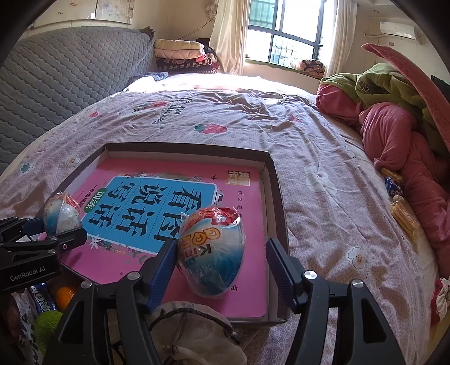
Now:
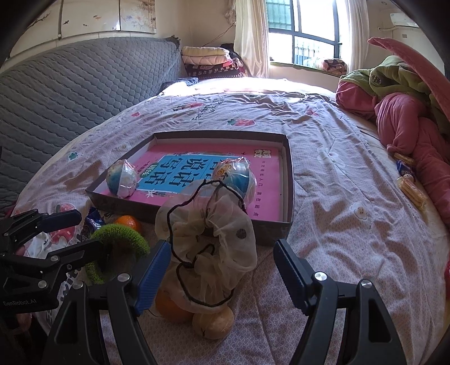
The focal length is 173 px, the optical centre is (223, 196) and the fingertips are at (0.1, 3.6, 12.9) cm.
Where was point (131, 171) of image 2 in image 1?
[71, 211]
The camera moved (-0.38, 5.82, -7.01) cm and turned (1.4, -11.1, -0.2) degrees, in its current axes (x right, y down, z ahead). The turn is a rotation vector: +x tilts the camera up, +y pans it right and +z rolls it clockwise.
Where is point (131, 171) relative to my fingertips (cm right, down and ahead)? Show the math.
In image 1: (71, 211)
Lens distortion: too large to triangulate
Estimated depth ≈ 22.7 cm
Right of the camera ≈ -13.5 cm
Down from the camera ≈ -3.7 cm
From the fingertips = (right, down, depth) - fingertips = (-13.5, -3.7, 22.7) - (0.1, 3.6, 12.9) = (-13.6, -7.3, 9.8) cm
Between the fingers? no
